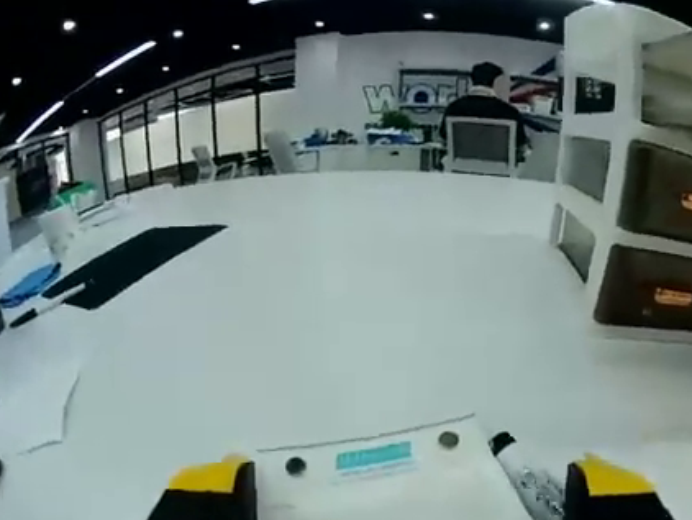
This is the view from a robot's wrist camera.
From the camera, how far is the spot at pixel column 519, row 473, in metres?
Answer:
0.108 metres.
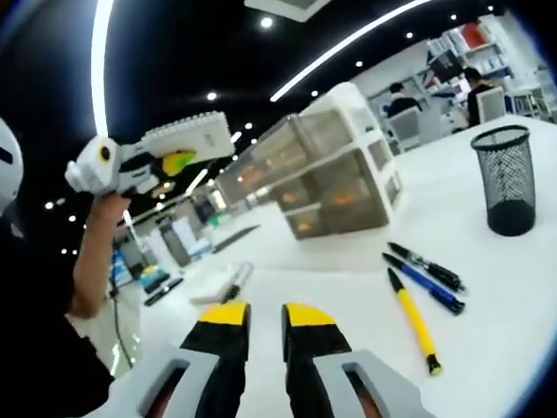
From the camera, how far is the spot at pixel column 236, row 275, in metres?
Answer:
0.399 metres.
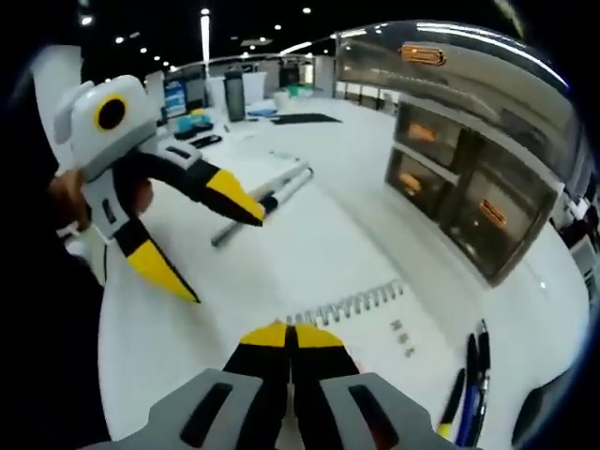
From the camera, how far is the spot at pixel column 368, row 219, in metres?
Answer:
0.224 metres.
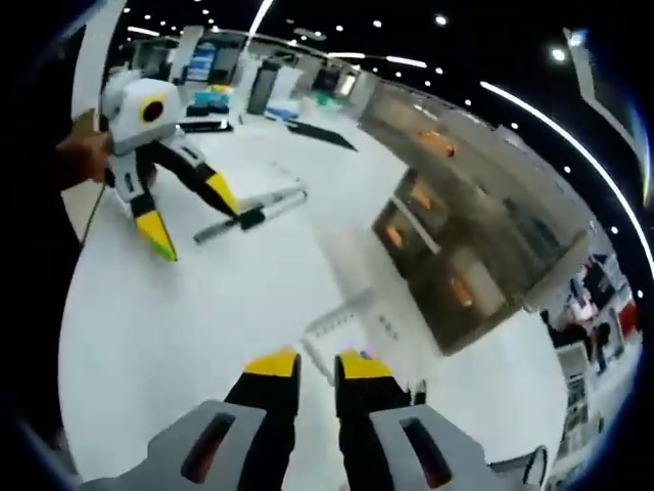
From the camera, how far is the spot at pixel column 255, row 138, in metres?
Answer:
0.549 metres.
